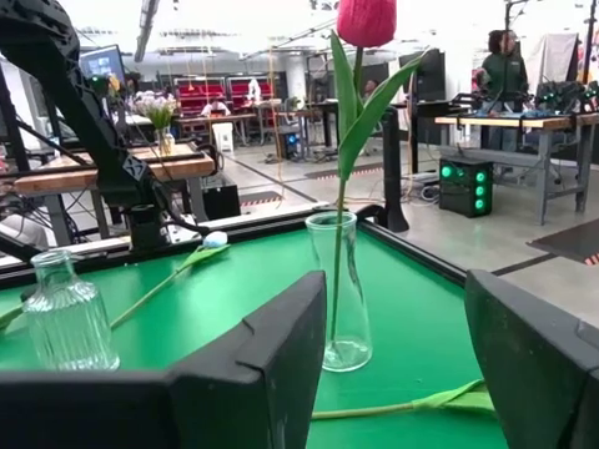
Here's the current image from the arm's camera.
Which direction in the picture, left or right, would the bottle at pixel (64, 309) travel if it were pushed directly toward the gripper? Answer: Right.
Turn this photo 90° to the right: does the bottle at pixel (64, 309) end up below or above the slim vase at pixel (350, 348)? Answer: Above.
